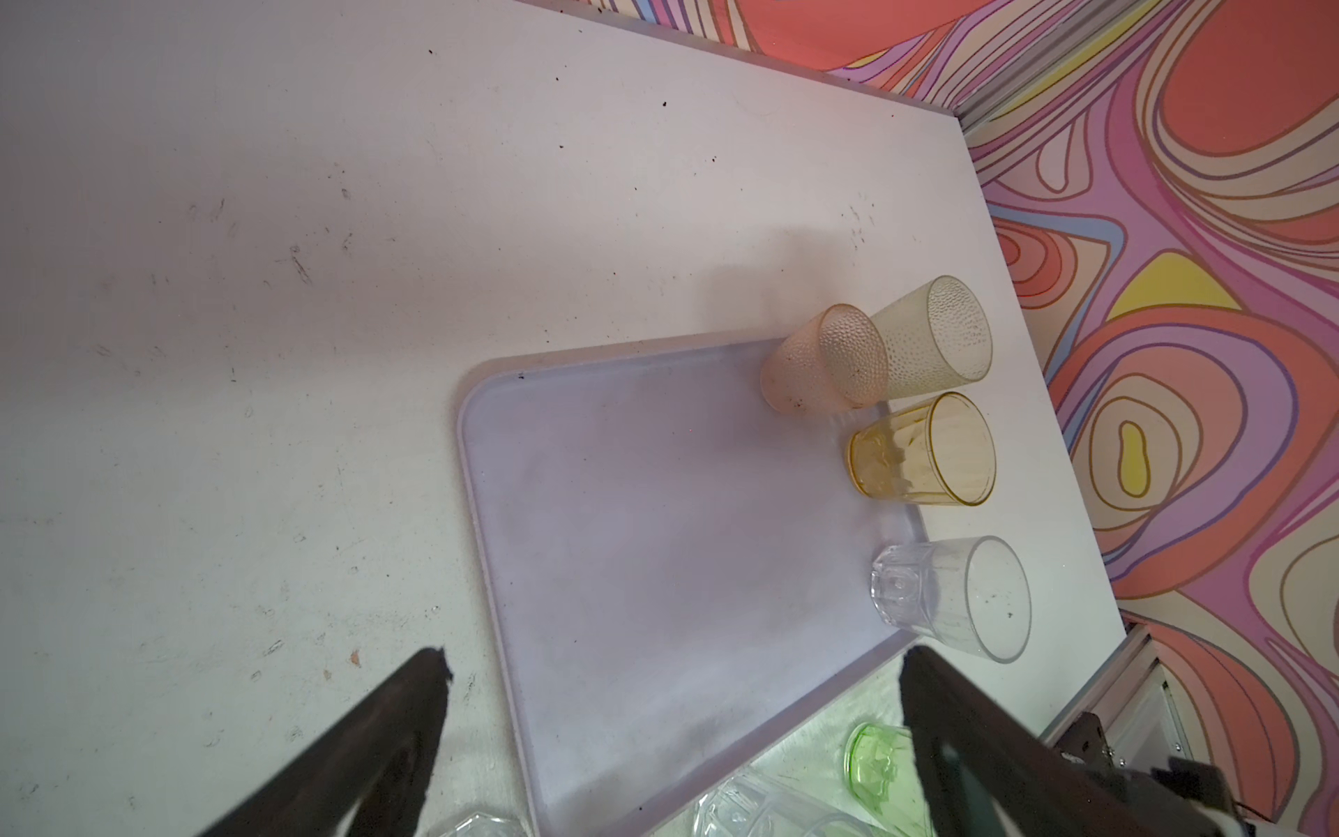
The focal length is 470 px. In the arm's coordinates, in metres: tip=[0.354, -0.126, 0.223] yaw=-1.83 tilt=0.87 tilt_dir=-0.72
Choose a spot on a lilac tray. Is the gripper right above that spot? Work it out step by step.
Lilac tray: at (653, 506)
Going straight down, the gripper lands at: (499, 603)
Gap right in the picture ≈ 0.097 m
Gap up in the picture ≈ 0.056 m
Picture right, in the arm's axes = (cos(yaw), sin(yaw)) = (cos(-1.83), sin(-1.83)) = (-0.256, -0.967)
Picture up, in the arm's axes = (-sin(yaw), cos(yaw)) = (0.967, -0.256)
Move = gap right * picture right + gap up * picture up = 0.097 * (-0.256, -0.967) + 0.056 * (0.967, -0.256) = (0.029, -0.108) m
Target = tip + move = (0.354, -0.126) + (0.029, -0.108) = (0.383, -0.234) m
Length of the move = sqrt(0.029^2 + (-0.108)^2) = 0.112 m
Lined up (within 0.02 m)? 0.112 >= 0.02, so no
